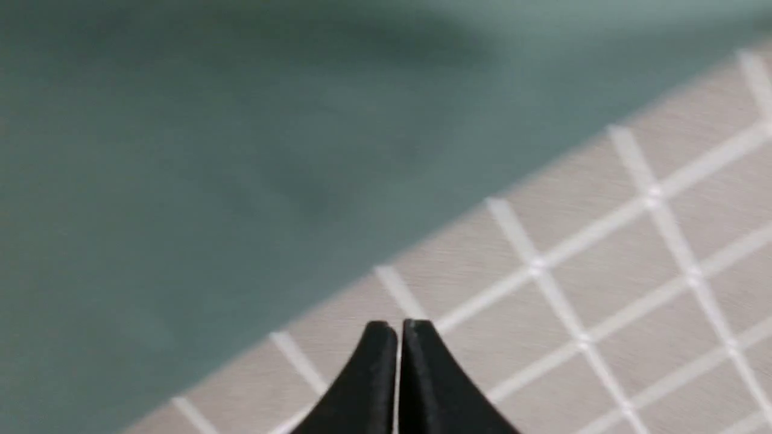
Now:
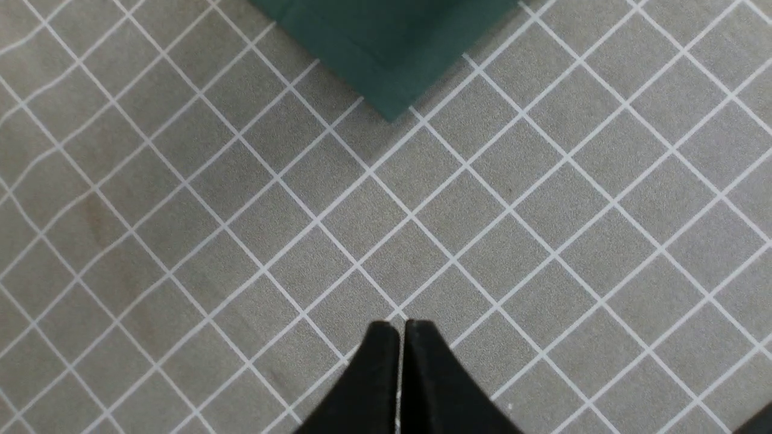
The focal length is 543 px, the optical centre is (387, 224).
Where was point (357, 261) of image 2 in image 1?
out of view
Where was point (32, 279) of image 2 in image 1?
out of view
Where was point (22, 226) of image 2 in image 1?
out of view
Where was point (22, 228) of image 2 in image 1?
out of view
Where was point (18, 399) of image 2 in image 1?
out of view
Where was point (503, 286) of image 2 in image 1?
out of view
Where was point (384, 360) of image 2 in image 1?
on the gripper
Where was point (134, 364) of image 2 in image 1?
out of view
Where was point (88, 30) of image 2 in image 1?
out of view
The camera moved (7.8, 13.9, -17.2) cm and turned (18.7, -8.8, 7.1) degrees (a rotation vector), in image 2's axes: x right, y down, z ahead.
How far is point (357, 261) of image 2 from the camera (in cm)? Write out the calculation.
Same point in image 1: out of view, so can't triangulate
Depth: about 34.9 cm
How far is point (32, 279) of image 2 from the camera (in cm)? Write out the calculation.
Same point in image 1: out of view, so can't triangulate
Depth: about 37.0 cm
